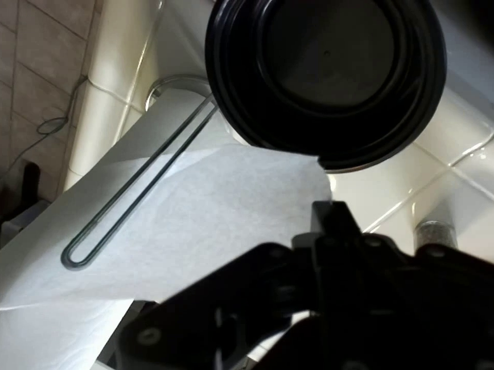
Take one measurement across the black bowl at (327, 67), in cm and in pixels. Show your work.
Real size ≈ 17.9 cm
Edges: (211, 85), (443, 85)
Apparent size = 443 - 211 = 232 px
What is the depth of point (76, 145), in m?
0.484
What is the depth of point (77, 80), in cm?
164.3
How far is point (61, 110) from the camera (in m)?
1.777
